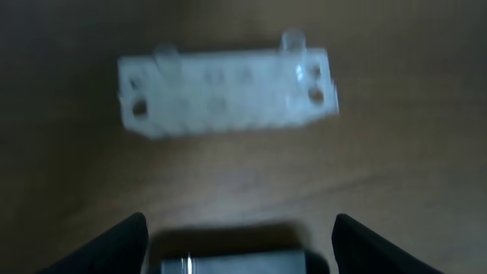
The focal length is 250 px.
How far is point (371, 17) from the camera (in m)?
0.34
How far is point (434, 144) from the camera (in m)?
0.33
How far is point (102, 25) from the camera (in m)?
0.30
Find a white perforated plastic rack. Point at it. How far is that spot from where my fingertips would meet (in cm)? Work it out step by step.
Where the fingertips would meet: at (238, 229), depth ≈ 9.6 cm
White perforated plastic rack: at (198, 93), depth ≈ 21.0 cm
Ahead = object depth − fingertip depth = 21.0 − 9.6 = 11.4 cm
Right of the fingertips ≈ -3.4 cm
Down from the fingertips ≈ -7.3 cm
Distance = √(ahead² + right² + down²) = √(11.4² + (-3.4)² + (-7.3)²) = 14.0 cm
